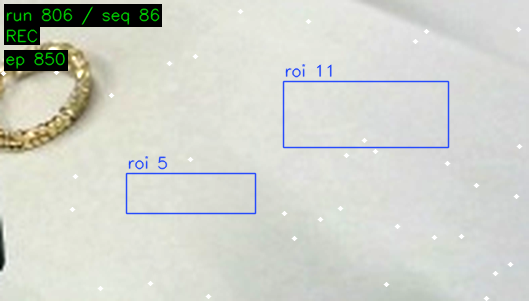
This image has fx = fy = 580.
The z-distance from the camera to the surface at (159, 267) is 0.158 metres.
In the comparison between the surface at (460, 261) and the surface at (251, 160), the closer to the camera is the surface at (460, 261).
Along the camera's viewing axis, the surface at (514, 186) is 0.154 metres out.
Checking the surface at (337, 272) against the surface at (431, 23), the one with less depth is the surface at (337, 272).
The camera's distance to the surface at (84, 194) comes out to 0.178 metres.
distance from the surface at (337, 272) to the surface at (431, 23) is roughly 0.095 metres
